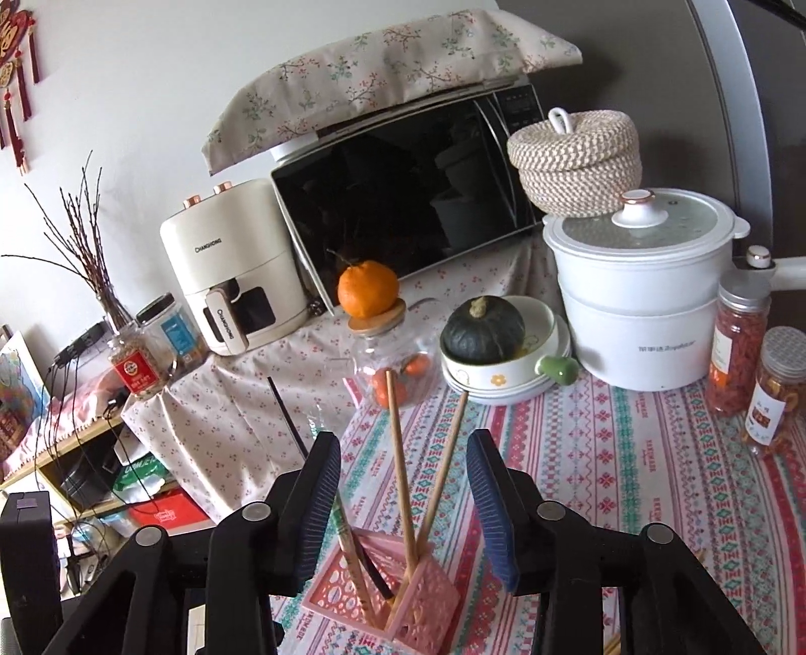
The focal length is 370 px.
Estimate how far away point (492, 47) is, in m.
0.429
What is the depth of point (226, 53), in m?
0.605
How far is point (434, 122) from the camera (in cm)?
49.9
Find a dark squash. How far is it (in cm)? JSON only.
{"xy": [485, 330], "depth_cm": 42.6}
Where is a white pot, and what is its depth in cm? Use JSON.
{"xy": [639, 353], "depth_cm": 33.0}
